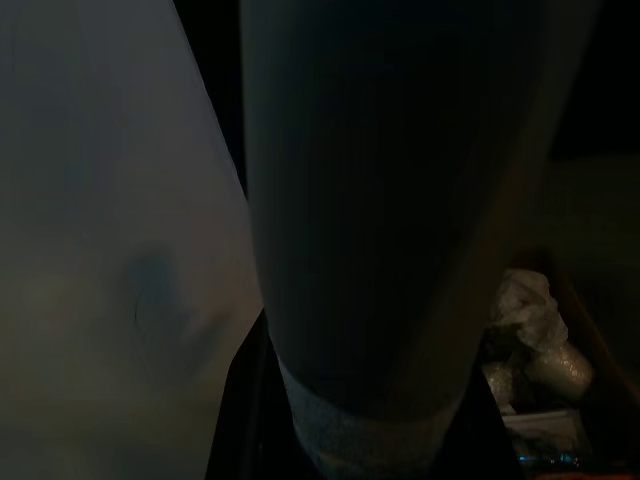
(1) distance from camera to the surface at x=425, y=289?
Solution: 3.4 inches
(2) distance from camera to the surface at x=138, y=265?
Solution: 10.9 inches
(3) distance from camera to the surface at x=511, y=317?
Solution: 27.2 inches
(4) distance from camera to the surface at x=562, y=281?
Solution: 30.0 inches
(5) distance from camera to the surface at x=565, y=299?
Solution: 29.5 inches
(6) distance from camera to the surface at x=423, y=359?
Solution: 2.7 inches
